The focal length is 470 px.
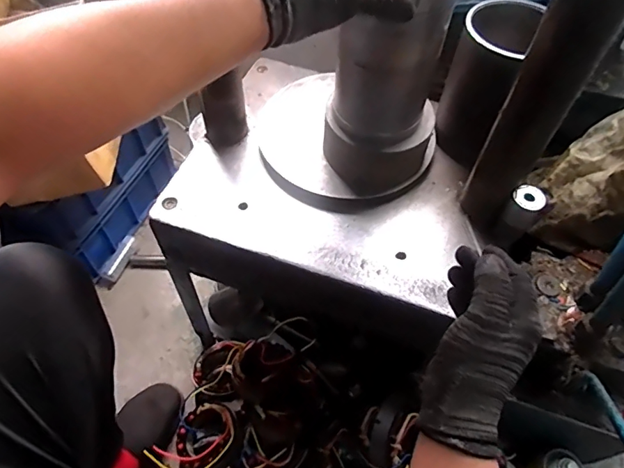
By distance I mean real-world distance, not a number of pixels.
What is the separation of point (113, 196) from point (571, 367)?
0.908 m

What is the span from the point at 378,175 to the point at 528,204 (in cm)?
19.1

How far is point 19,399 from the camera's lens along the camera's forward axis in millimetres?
482

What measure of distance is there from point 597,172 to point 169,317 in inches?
33.80

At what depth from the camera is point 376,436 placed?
680 mm

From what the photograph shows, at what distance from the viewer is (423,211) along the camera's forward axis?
2.126 feet

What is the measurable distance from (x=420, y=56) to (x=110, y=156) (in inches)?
22.23

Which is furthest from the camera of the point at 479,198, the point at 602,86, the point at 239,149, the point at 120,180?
the point at 120,180

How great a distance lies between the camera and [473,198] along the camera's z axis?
63.1 centimetres

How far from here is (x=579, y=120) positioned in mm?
865

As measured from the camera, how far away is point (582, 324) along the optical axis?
630 millimetres

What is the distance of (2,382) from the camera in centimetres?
46.7

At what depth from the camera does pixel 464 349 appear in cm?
35.0

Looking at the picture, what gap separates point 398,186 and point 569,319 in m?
0.302

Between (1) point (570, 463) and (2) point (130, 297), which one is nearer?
(1) point (570, 463)

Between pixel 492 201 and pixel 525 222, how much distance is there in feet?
0.157

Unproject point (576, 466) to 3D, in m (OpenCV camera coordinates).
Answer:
(0.405, 0.356, 0.714)

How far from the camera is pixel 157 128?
1.107 m

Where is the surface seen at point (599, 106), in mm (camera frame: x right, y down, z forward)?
(523, -232, 848)

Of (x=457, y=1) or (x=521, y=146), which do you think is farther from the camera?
(x=457, y=1)

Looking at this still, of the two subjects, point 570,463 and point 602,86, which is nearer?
point 570,463

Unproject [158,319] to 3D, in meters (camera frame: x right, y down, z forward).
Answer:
(-0.337, 0.187, 1.025)

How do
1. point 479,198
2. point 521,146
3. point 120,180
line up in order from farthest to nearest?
point 120,180, point 479,198, point 521,146
